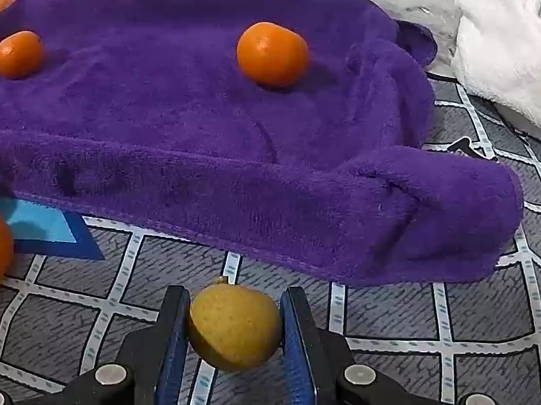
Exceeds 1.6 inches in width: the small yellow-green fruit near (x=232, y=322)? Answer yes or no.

no

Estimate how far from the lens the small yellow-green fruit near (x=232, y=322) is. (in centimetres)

about 10.1 centimetres

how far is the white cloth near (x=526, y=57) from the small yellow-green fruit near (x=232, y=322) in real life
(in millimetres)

about 223 millimetres

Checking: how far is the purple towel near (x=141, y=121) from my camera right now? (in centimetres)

about 22.0 centimetres

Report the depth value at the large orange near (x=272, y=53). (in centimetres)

about 21.4 centimetres

